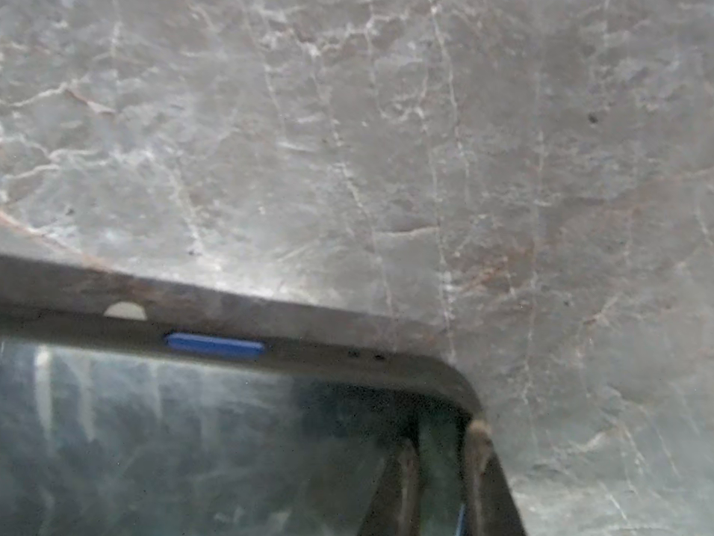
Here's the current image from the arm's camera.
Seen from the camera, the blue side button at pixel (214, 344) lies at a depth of 107 millimetres.
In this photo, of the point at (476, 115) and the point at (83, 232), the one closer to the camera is the point at (476, 115).
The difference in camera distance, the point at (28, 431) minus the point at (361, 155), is 24 millimetres.
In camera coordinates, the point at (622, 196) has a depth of 87 millimetres.
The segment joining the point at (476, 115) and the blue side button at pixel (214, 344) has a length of 65 millimetres.
